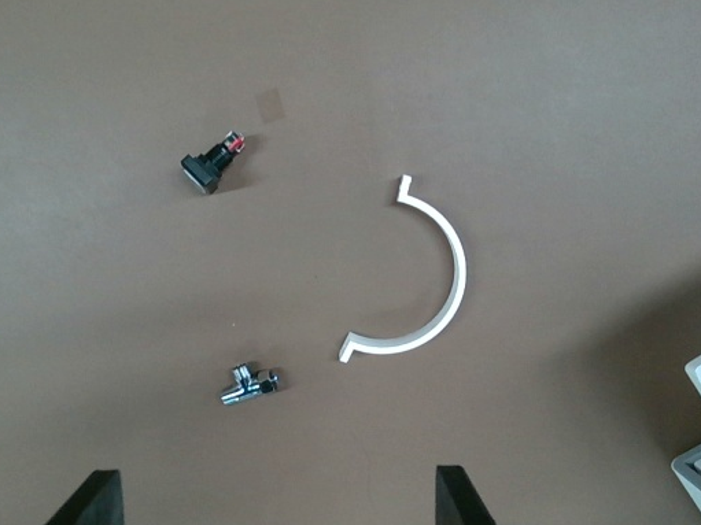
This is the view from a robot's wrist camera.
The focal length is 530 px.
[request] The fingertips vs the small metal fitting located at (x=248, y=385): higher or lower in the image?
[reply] The fingertips are lower in the image.
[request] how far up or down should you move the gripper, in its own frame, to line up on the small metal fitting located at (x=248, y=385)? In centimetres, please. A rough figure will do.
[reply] Move the gripper 8 centimeters down.
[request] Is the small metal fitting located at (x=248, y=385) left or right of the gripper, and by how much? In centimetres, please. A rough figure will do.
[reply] Approximately 6 centimeters to the left.
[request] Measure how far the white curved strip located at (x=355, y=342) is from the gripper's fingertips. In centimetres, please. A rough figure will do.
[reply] Close to 37 centimeters.
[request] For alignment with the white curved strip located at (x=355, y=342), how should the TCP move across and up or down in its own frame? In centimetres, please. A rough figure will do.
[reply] It's 5 centimeters to the right and 3 centimeters down in the gripper's frame.
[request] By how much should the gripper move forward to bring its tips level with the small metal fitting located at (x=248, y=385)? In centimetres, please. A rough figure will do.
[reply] It's 37 centimeters.
